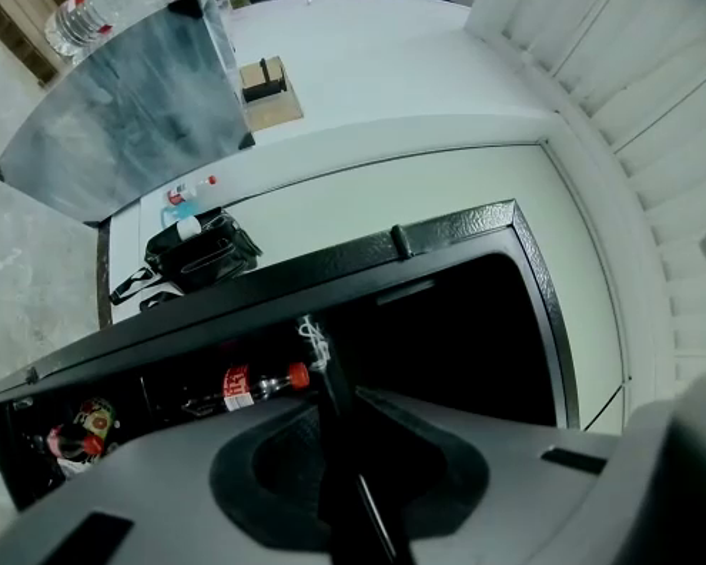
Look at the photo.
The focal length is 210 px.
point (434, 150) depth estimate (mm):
987
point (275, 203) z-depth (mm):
865
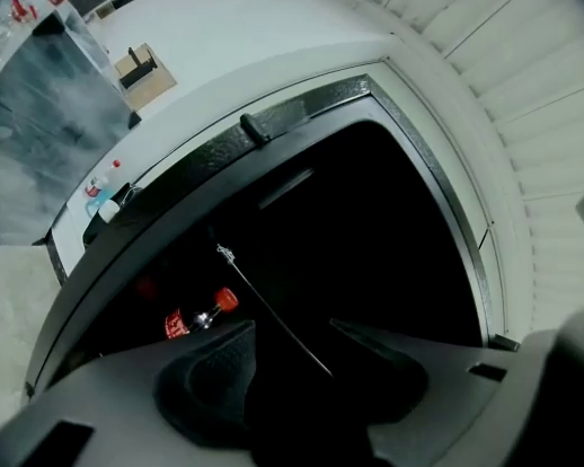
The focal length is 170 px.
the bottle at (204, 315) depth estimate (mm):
185
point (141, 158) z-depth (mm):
605
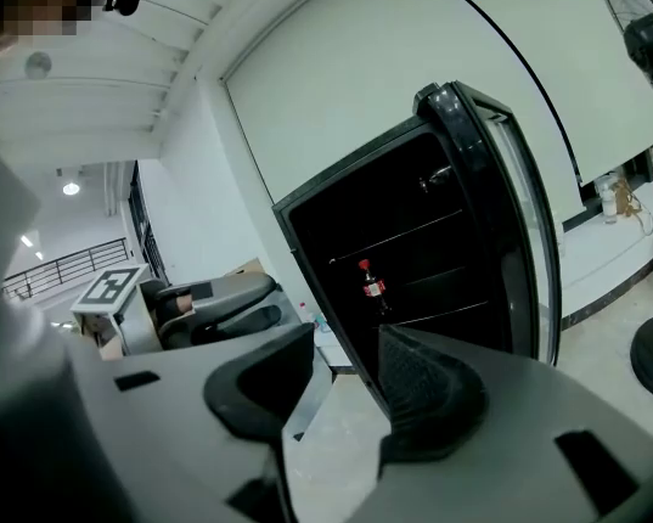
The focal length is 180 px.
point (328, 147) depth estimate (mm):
915
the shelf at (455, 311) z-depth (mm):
343
